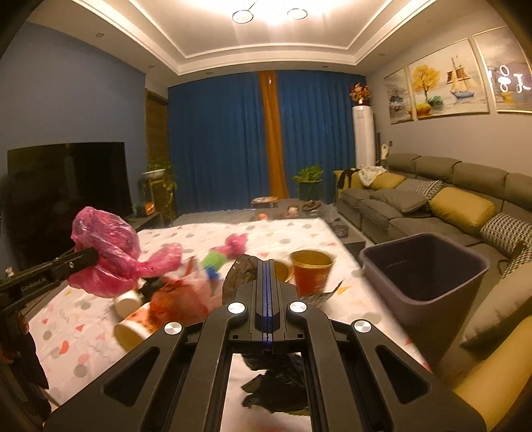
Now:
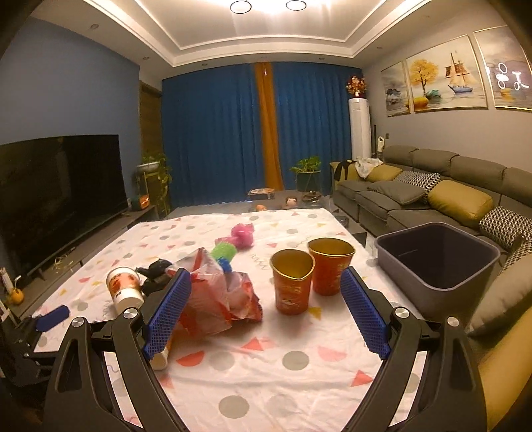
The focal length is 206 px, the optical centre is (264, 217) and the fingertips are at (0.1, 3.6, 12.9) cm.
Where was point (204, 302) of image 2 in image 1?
[190, 305]
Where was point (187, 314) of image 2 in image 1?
[176, 314]
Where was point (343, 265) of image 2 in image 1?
[321, 276]
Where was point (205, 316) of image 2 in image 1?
[191, 317]
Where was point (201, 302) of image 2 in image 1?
[188, 305]
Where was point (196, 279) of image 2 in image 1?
[183, 285]
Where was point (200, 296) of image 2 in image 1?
[186, 299]
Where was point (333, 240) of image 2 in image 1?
[312, 252]
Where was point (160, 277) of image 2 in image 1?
[156, 281]
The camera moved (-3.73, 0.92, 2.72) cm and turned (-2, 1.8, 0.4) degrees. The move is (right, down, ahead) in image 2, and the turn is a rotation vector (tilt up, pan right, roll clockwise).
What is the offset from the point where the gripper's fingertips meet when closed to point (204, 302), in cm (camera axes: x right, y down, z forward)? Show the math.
In image 1: (190, 305)
Lens distortion: too large to triangulate
Depth ≈ 22.7 cm
Right of the camera ≈ -7.3 cm
Down from the camera ≈ 10.4 cm
From the fingertips = (right, down, depth) − fingertips = (-7.3, 10.4, 22.7) − (0.1, 3.6, 12.9) = (-7.4, 6.8, 9.8) cm
Between the fingers? no
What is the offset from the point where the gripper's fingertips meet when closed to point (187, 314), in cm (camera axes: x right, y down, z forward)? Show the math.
In image 1: (176, 314)
Lens distortion: too large to triangulate
Depth ≈ 22.8 cm
Right of the camera ≈ -9.9 cm
Down from the camera ≈ 12.3 cm
From the fingertips = (right, down, depth) − fingertips = (-9.9, 12.3, 22.8) − (0.1, 3.6, 12.9) = (-10.0, 8.7, 9.9) cm
Between the fingers? no
